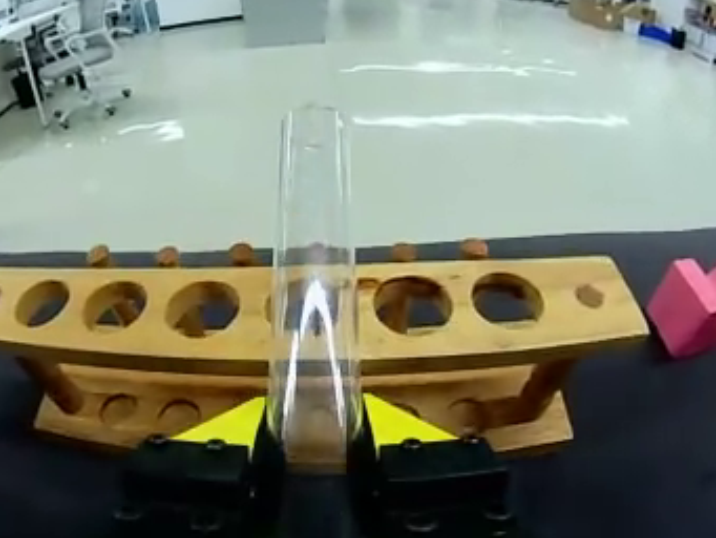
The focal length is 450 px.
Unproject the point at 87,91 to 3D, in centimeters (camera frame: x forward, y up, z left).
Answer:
(241.4, 118.1, 181.7)

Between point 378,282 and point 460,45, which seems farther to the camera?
point 460,45

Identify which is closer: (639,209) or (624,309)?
(624,309)

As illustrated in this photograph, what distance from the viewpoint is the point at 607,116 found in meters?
2.42

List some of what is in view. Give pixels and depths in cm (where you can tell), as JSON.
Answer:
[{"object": "pink block", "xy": [708, 303]}, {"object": "wooden rack", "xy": [584, 335], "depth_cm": 11.6}]

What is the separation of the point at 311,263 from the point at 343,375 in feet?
0.09

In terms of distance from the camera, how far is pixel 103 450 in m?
0.16

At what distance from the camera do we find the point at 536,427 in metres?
0.17

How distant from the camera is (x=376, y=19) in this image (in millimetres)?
3788

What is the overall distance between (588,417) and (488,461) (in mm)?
138

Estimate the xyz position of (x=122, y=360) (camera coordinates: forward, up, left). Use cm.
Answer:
(11.2, -2.7, 6.6)

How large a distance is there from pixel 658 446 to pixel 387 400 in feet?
0.45

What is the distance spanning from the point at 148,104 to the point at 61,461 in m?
2.87

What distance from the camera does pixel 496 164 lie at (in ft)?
6.37

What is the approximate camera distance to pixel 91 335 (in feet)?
0.37

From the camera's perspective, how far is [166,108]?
241.4 cm

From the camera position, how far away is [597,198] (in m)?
1.77

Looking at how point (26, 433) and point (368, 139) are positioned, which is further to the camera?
point (368, 139)
